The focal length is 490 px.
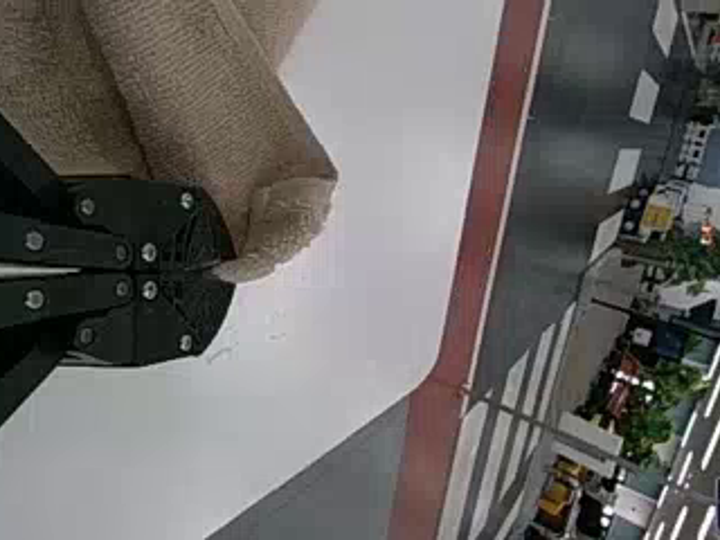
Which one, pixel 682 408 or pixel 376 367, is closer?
pixel 376 367

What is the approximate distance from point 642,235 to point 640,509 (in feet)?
38.135

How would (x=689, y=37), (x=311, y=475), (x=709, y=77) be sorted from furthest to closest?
1. (x=709, y=77)
2. (x=689, y=37)
3. (x=311, y=475)

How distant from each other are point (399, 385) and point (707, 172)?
15.930 metres

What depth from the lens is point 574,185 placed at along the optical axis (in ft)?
14.524

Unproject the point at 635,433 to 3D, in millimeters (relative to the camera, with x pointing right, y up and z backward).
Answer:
(5468, -3244, -9250)

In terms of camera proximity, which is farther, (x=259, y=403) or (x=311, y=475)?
(x=311, y=475)

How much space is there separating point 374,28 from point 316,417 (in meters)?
0.304

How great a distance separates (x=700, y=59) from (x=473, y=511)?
449.84 inches

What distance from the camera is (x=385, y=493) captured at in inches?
108.77

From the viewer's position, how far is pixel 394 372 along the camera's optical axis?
505 millimetres

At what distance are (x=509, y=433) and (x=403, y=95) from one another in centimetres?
532.7

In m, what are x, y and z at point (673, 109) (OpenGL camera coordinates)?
(6.324, 3.251, -9.296)

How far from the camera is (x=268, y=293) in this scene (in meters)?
0.335

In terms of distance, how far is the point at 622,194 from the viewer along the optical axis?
7.112 m

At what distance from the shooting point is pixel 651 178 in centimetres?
968.5

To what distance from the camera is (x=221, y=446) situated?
1.105 feet

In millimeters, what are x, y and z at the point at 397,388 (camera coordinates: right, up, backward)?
(40, -125, -517)

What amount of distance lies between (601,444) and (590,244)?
2.917 meters

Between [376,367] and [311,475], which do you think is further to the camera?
[311,475]

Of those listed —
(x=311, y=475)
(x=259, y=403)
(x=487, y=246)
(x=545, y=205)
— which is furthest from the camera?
(x=545, y=205)

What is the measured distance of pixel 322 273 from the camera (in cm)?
36.9

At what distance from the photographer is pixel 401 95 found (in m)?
0.384
